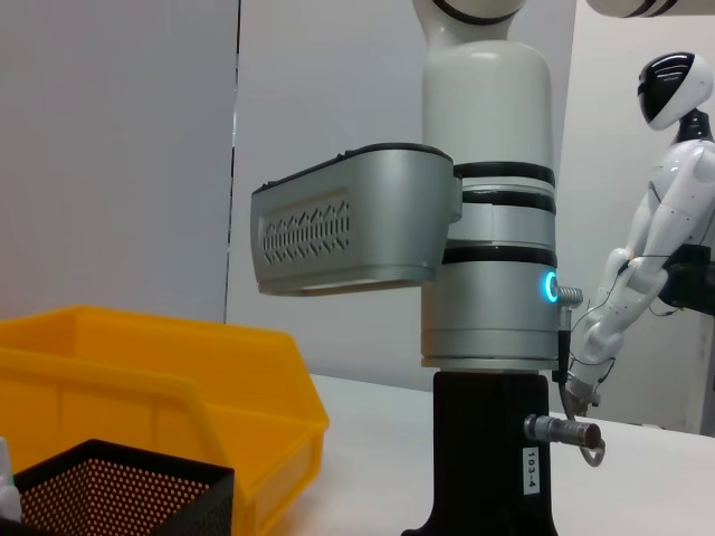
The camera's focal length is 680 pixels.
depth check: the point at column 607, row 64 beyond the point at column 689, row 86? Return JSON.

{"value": true}

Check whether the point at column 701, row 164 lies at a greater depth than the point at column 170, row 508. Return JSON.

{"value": true}

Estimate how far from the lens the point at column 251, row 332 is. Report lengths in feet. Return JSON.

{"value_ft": 1.6}

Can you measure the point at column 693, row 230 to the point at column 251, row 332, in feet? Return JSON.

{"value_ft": 5.3}

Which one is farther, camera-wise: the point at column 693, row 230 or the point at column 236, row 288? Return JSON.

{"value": "point at column 693, row 230"}

